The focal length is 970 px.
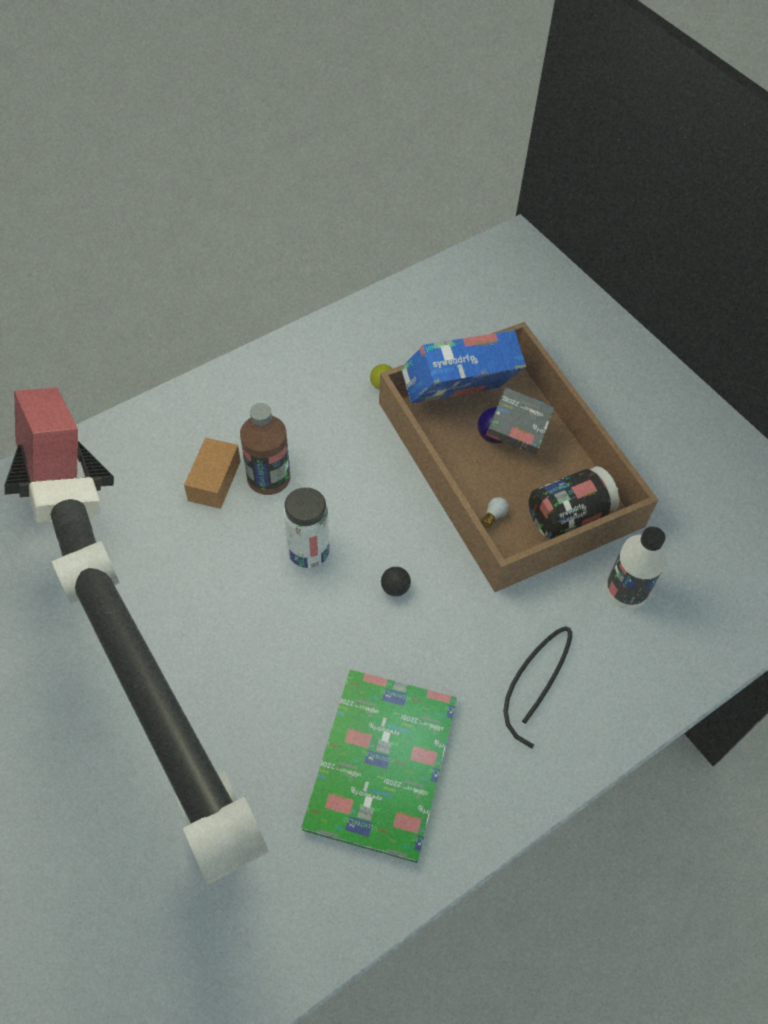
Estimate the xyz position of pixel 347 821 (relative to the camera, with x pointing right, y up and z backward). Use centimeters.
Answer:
(-4.5, -38.1, -119.5)

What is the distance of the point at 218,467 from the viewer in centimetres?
143.8

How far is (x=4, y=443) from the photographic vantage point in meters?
2.634

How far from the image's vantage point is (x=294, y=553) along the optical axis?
4.500ft

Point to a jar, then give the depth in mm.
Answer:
(306,527), 1308 mm

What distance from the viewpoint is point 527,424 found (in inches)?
57.36

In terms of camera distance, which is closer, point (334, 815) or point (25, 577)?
point (334, 815)

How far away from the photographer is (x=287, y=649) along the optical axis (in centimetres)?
133.3

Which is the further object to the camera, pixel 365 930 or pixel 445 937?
pixel 445 937

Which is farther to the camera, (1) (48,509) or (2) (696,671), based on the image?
(2) (696,671)

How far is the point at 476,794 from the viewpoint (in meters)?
1.233

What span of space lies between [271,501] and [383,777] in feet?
1.493

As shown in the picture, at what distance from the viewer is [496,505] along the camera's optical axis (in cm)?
143.1

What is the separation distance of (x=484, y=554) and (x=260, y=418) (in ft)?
1.202

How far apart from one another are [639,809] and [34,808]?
140.7 cm

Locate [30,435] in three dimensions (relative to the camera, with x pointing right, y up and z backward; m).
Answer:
(-0.468, 0.101, -1.286)

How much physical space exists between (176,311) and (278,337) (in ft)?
4.541

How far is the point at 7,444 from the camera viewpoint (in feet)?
8.637
